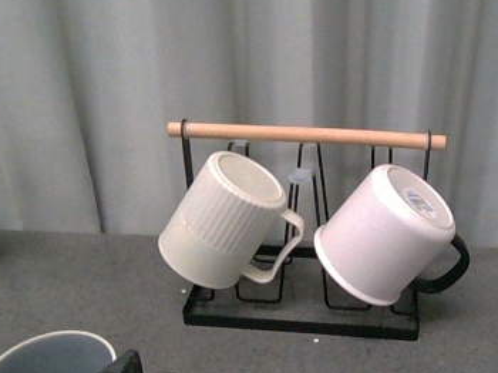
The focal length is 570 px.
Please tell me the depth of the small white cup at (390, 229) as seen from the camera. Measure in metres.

Measured from the camera, the small white cup at (390, 229) is 0.445 m away.

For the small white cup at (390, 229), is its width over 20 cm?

Nope

